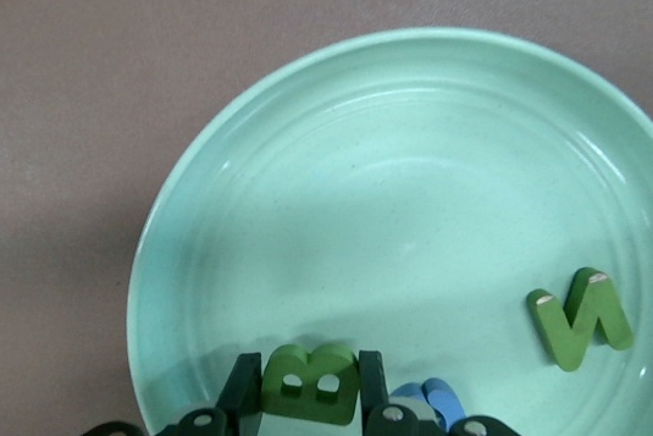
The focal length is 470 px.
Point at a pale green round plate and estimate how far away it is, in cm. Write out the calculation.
Pixel: (378, 200)
Edges: (413, 379), (462, 30)
Apparent size = √((462 - 413)² + (379 - 30)²) = 352 px
Actual size ≈ 12.6 cm
Depth = focal length · actual size / apparent size = 470 · 12.6 / 352 = 16.8 cm
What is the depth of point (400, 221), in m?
0.172
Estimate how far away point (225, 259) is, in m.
0.170
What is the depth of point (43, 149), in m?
0.167
